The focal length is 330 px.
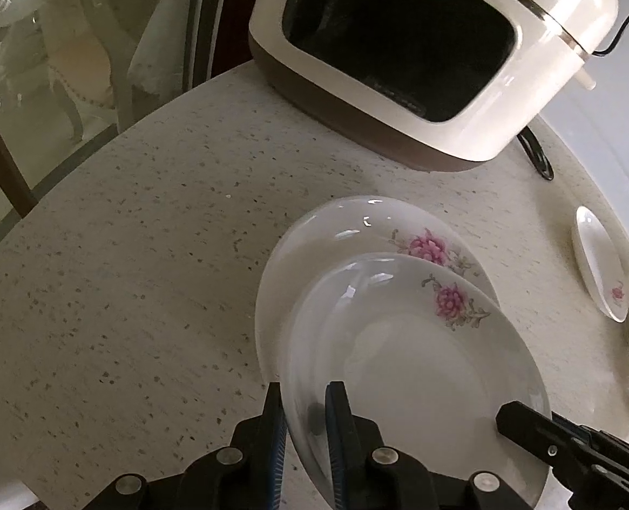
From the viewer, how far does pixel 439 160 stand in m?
0.212

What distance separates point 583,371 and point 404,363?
0.284 m

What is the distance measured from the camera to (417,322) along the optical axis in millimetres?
168

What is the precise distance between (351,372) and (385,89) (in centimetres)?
15.3

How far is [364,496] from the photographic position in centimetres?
6.1

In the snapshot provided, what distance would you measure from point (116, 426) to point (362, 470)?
123 millimetres

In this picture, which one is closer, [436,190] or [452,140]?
[452,140]

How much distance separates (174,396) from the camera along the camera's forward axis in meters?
0.140

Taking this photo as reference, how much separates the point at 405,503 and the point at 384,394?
0.094 metres

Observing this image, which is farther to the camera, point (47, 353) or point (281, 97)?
point (281, 97)

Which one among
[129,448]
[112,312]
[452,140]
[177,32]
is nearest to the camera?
[129,448]

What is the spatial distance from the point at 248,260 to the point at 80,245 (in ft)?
0.320

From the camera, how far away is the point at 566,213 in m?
0.376

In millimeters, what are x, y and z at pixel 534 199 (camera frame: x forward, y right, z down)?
(342, 267, -77)

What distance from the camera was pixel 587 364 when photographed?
271 mm

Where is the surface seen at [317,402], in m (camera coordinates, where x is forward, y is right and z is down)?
(0.120, 0.001, 0.057)

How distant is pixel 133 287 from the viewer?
15.4 cm

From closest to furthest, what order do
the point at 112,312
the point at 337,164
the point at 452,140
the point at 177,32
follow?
the point at 112,312
the point at 452,140
the point at 337,164
the point at 177,32

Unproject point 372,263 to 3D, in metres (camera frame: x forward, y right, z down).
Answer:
(0.163, 0.028, 0.004)

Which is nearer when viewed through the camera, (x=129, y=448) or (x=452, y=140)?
(x=129, y=448)

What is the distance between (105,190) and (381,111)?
0.170 meters

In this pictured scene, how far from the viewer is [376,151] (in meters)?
0.233

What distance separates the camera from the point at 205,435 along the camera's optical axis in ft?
0.448
